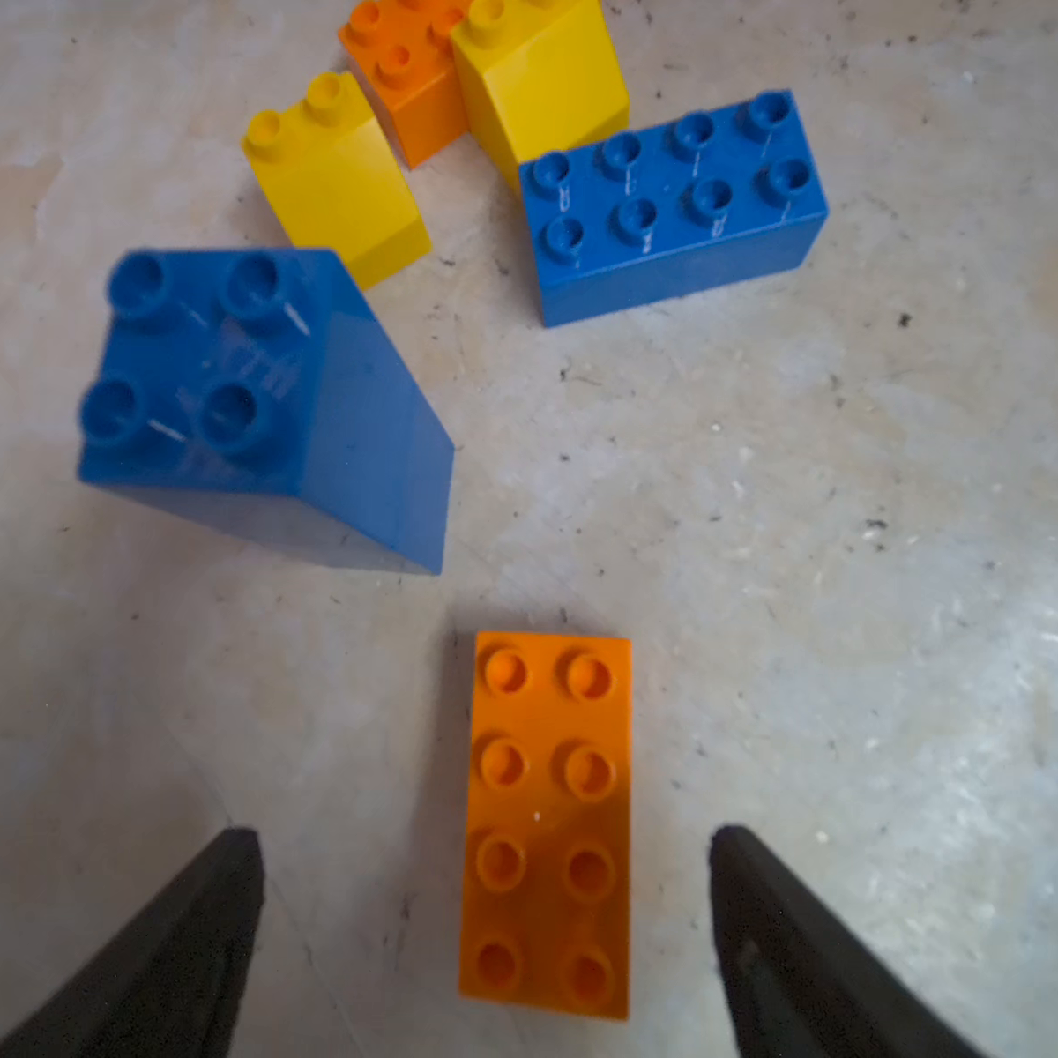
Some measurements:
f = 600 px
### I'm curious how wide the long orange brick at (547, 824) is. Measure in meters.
I'd estimate 0.031 m.

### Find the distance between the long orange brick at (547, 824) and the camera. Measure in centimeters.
About 11.5 cm from the camera.

